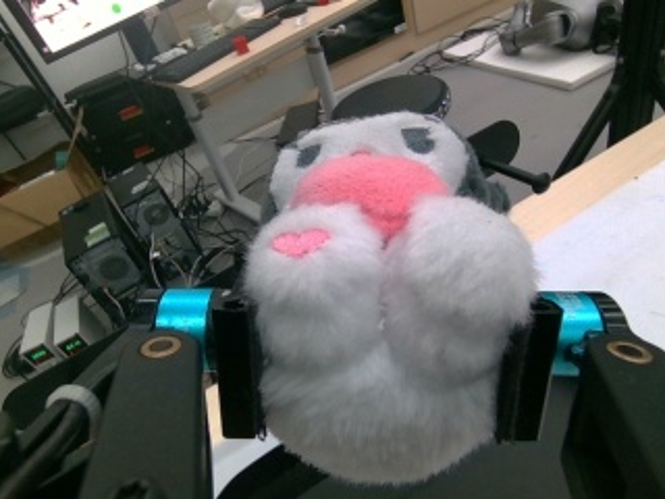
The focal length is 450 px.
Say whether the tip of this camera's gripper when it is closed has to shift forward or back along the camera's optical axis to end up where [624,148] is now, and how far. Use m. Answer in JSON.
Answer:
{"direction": "forward", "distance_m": 0.402}

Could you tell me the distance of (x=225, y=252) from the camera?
1.65m

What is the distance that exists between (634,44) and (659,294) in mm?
1162

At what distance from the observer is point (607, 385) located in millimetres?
65

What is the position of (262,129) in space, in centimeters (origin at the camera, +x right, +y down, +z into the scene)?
(-39.2, -67.0, 250.9)

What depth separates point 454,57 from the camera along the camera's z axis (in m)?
2.47

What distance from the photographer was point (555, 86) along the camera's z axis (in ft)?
6.39

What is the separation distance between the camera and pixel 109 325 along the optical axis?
151.2 centimetres

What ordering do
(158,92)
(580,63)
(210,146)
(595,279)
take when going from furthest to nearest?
(158,92) > (580,63) > (210,146) > (595,279)

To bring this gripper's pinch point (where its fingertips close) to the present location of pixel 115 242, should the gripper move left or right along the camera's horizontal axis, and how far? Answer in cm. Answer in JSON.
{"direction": "left", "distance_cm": 63.0}

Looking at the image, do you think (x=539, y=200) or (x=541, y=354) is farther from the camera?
(x=539, y=200)

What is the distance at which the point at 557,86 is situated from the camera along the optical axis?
1.94 m

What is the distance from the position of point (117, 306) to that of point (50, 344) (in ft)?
0.70

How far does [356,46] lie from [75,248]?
206.5 centimetres

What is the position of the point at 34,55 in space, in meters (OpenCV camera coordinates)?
(-1.650, -1.075, 2.417)

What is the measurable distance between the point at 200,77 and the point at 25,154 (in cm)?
192.0

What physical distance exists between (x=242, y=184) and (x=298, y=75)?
0.55 metres

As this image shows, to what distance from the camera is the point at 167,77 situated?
125.2 cm

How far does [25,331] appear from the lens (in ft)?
4.42

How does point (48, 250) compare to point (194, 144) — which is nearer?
point (48, 250)

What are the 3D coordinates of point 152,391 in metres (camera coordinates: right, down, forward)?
(-0.024, 0.019, 0.060)

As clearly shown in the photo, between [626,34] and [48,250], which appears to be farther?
[48,250]

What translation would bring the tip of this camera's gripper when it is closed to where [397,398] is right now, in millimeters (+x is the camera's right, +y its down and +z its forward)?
(2, 15, -47)

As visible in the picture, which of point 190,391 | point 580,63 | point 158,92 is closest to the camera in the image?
point 190,391

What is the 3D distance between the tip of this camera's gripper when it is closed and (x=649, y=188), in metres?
0.43

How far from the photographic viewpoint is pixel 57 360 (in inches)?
52.08

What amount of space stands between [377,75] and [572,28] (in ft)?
3.48
